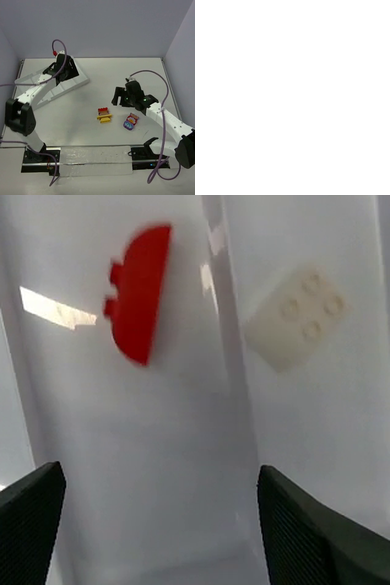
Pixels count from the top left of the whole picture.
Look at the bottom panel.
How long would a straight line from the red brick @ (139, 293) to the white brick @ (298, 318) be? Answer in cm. 8.9
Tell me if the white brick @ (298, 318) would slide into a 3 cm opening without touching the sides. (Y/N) N
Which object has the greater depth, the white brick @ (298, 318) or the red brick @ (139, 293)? white brick
